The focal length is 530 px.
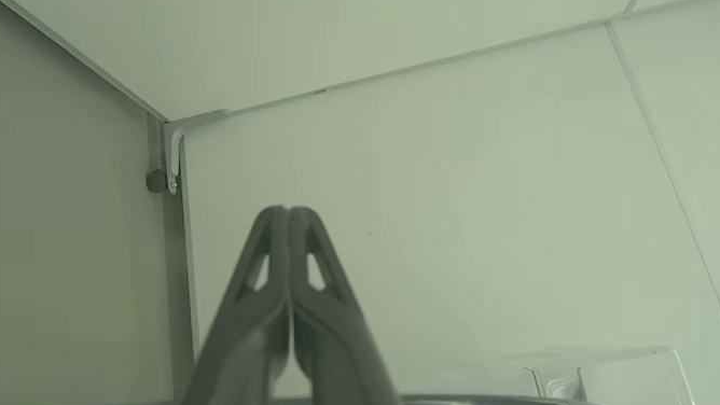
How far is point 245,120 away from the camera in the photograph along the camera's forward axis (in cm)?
117.0

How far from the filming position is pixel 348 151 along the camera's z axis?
3.589 ft

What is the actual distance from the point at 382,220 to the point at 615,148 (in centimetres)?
43.0

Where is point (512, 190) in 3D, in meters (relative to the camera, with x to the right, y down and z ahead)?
(0.274, -0.024, 1.014)

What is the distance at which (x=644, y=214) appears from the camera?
3.166ft

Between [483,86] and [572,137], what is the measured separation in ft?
0.61

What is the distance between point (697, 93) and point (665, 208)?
215mm

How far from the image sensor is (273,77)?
40.58 inches

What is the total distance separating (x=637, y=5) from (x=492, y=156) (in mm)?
368

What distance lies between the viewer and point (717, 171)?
955 mm

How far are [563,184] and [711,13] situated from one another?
411mm

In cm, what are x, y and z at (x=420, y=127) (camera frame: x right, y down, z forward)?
(11.9, -15.0, 107.3)

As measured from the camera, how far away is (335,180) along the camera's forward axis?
1.09 metres

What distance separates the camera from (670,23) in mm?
1016

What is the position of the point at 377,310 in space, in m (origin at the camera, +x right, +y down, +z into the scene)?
(0.030, 0.200, 1.015)

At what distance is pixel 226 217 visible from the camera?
1133 millimetres

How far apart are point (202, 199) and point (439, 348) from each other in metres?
0.58

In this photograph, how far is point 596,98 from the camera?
1018 millimetres
